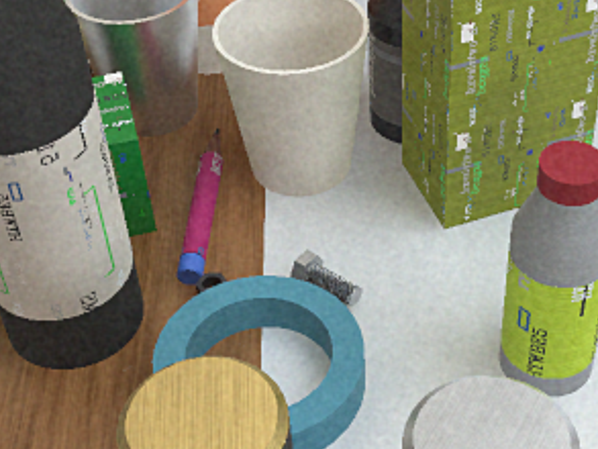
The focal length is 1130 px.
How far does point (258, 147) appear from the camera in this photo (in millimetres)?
678

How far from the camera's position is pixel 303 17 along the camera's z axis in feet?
2.27

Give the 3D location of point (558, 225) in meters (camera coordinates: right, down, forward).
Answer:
(0.117, 0.000, 0.507)

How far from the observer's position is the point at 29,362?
0.62 meters

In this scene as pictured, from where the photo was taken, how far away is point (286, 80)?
62.2 cm

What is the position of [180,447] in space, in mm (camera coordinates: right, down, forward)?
(-44, 83, 423)

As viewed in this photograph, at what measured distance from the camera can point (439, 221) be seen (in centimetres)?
67.5

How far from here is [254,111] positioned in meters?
0.65

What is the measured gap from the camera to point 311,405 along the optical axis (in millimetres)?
555

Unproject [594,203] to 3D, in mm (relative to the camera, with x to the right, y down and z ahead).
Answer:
(133, -10, 505)

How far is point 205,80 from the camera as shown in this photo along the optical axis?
792 mm

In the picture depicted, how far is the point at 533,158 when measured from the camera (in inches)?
25.81
